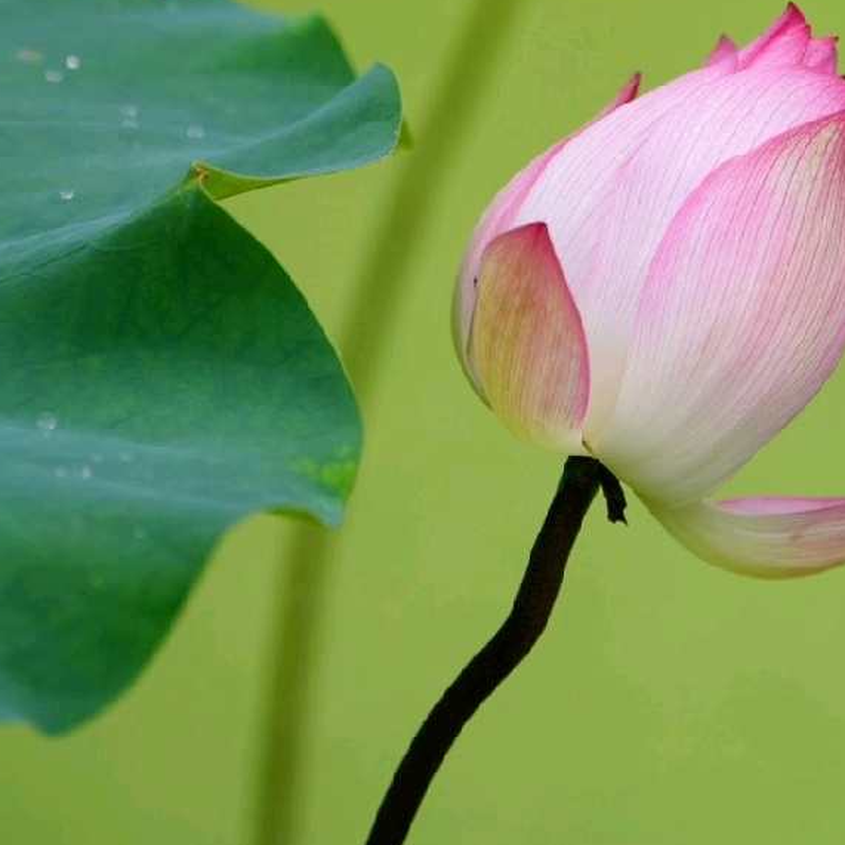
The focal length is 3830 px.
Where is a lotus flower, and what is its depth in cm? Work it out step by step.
Location: (690, 295)
Endpoints: (684, 540), (722, 43)
Span in the image = √((722 − 684)² + (540 − 43)²) = 498 px
Physical span ≈ 10.2 cm
Depth = focal length × physical span / span in the image = 3830 × 10.2 / 498 = 78.4 cm
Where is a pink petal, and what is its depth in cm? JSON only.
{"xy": [742, 311], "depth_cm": 78.0}
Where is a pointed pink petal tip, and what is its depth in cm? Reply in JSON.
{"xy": [793, 529], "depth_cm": 80.2}
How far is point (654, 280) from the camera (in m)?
0.783
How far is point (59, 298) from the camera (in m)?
0.852
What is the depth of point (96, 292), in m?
0.853
